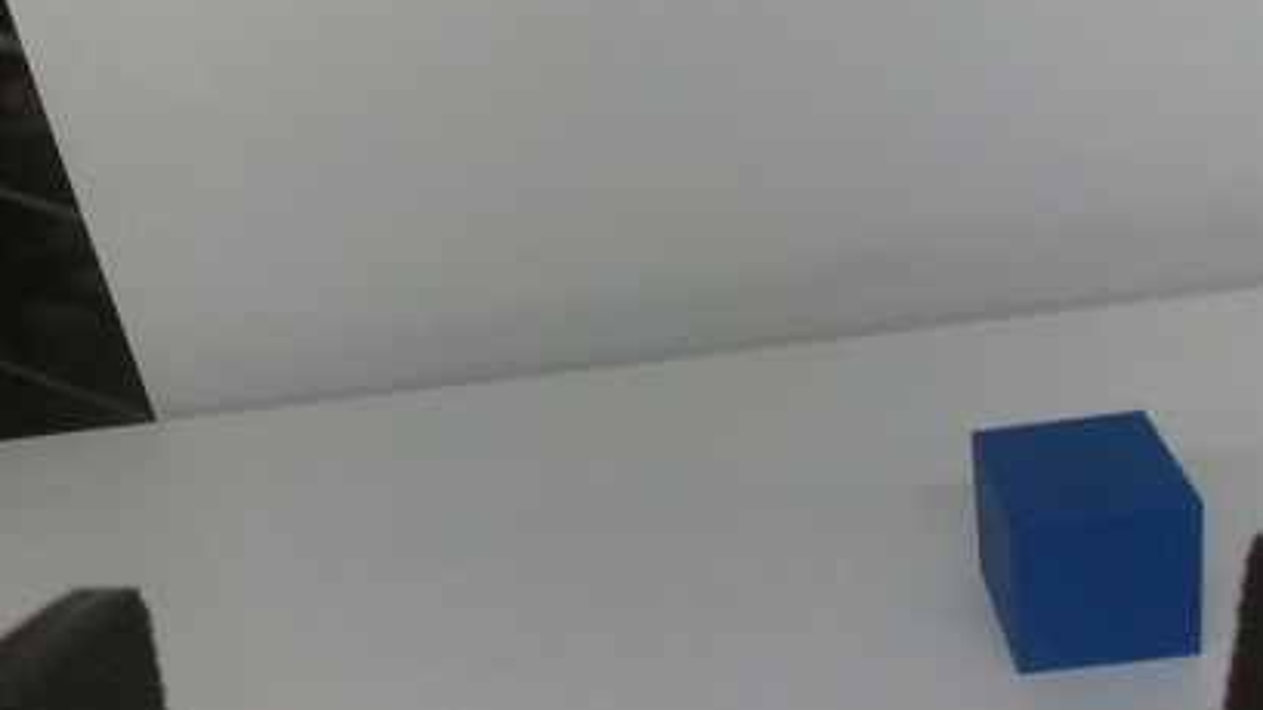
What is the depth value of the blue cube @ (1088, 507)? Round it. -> 15 in
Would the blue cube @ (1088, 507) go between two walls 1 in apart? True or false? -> false
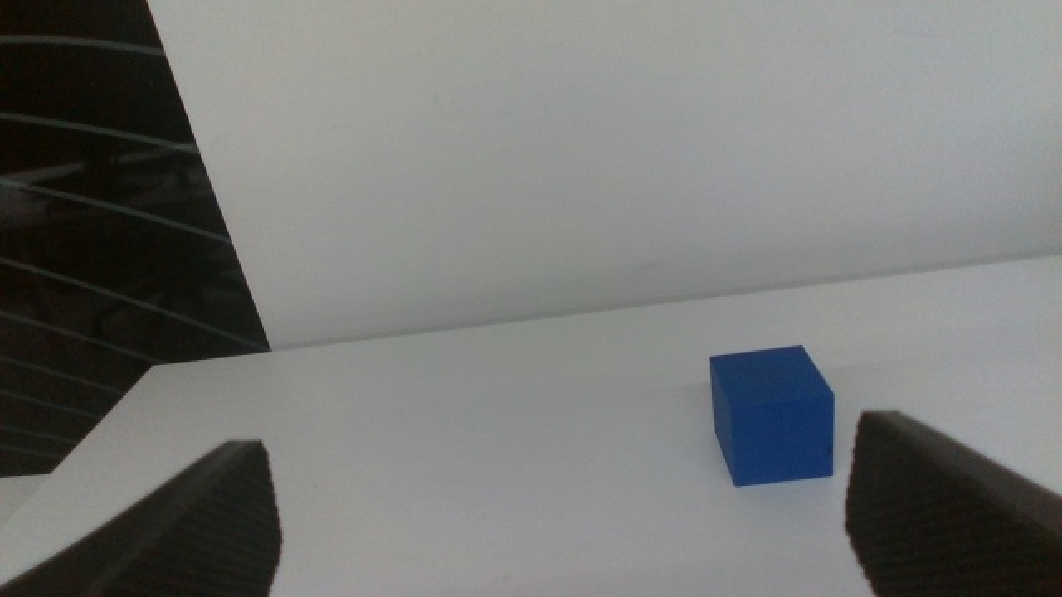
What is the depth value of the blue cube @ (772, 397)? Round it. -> 15 in
